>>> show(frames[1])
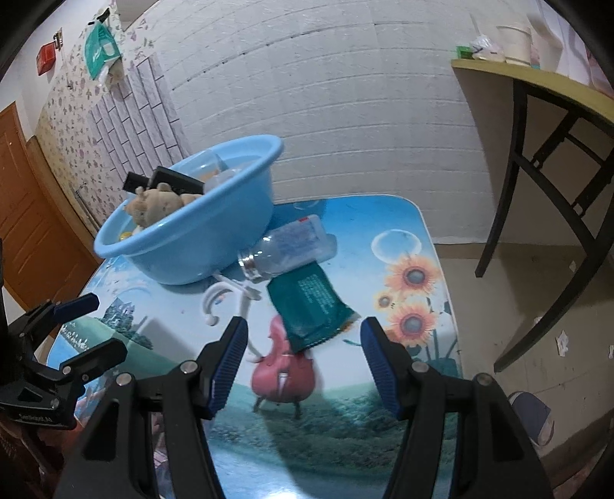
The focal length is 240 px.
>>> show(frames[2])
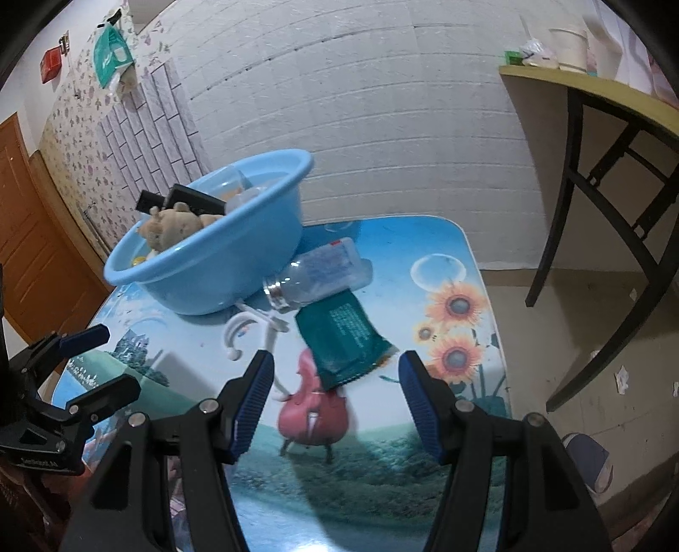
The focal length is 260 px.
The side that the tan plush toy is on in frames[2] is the left.
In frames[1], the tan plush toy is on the left.
